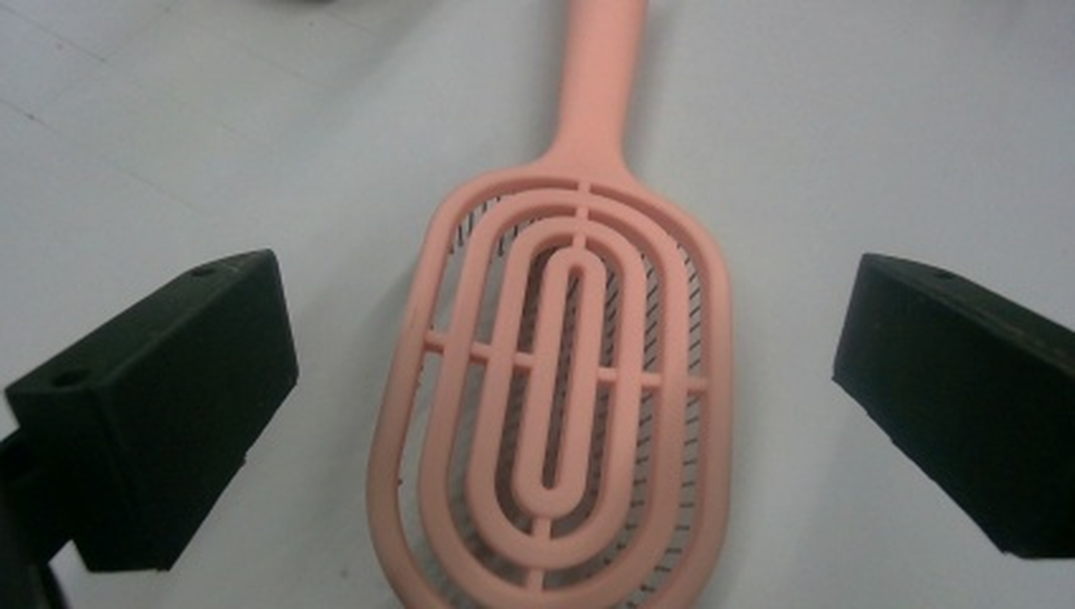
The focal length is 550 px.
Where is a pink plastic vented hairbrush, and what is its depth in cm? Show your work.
Pixel: (546, 483)
Edge pixels: (409, 304), (728, 304)
Size in the image = 728 − 409 = 319 px
Actual size ≈ 7.3 cm
Depth = focal length × actual size ÷ size in the image = 550 × 7.3 ÷ 319 = 12.6 cm
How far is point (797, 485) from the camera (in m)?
0.146
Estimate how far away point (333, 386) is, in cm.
15.1
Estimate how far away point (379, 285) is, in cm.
16.3
